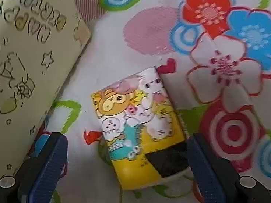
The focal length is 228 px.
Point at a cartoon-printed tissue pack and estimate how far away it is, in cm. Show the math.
Pixel: (141, 125)
Opposite edges: (105, 146), (177, 115)
Apparent span = sqrt((177 - 105)^2 + (146 - 115)^2) = 78 px
Physical span ≈ 4.9 cm
Depth = focal length * physical span / apparent span = 228 * 4.9 / 78 = 14.3 cm
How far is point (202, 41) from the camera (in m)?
0.19
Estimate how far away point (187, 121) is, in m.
0.16
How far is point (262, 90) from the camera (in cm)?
15.4
